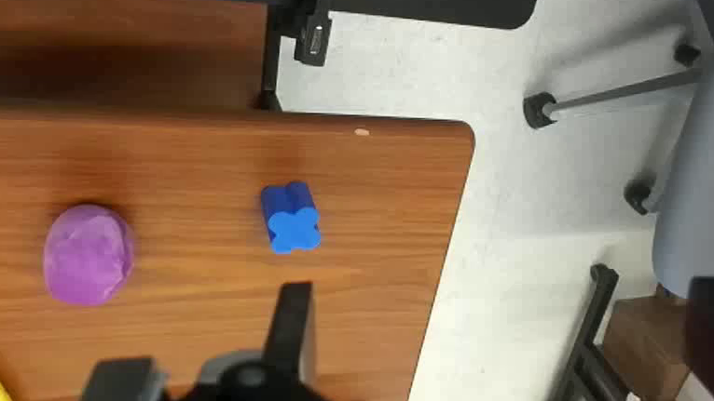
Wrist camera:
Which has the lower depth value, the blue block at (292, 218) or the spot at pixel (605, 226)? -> The blue block at (292, 218)
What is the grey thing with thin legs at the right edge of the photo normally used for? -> It looks like a chair, which is normally used for sitting on.
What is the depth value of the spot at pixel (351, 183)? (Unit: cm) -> Around 51.7 cm
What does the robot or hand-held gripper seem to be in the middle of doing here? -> It seems to be hovering over the small objects, perhaps about to pick one up, though a single photo doesn't make the exact task certain.
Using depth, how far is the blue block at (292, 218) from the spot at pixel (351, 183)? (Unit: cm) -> Around 6.7 cm
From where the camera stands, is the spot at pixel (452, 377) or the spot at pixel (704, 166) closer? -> The spot at pixel (704, 166)
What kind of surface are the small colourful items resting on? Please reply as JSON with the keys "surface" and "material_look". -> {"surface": "tabletop", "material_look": "brown wood grain"}
